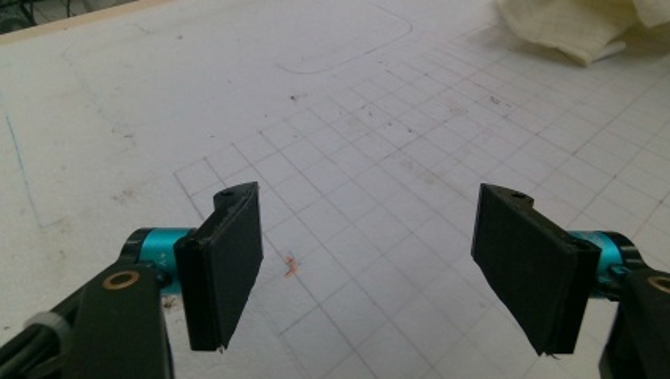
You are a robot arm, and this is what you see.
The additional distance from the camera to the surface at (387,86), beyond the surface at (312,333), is 0.121 m.
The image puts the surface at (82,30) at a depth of 0.337 m.
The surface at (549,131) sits 0.227 m from the camera.
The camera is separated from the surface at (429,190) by 0.195 m.
